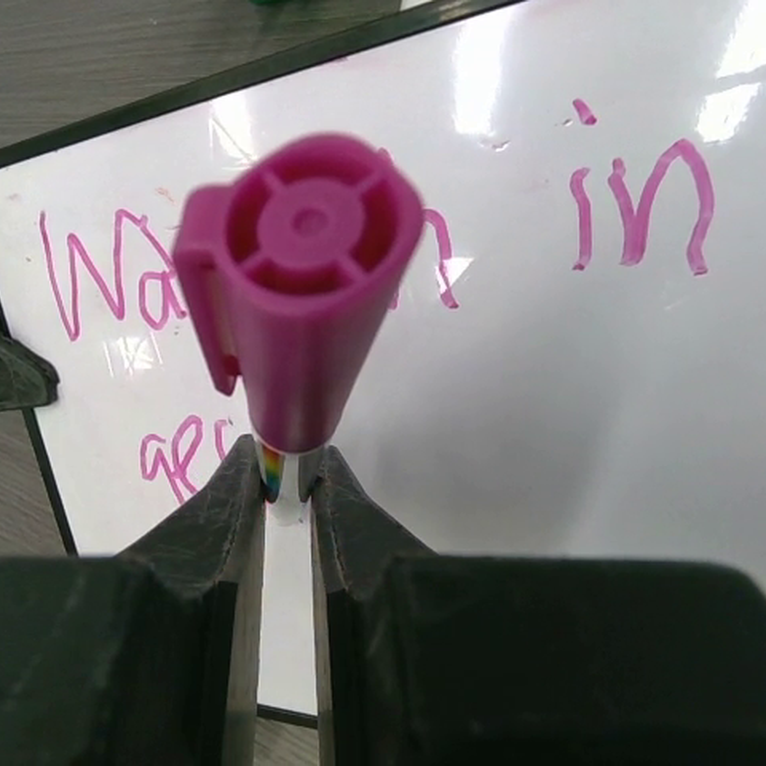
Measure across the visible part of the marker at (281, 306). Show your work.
True size ~ 2.0 cm
Edges: (174, 260), (370, 345)
Size in the image = sqrt((370 - 174)**2 + (345 - 260)**2) = 214 px
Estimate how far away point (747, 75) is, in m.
0.117
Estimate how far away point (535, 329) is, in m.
0.146
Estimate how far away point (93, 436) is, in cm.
22.0
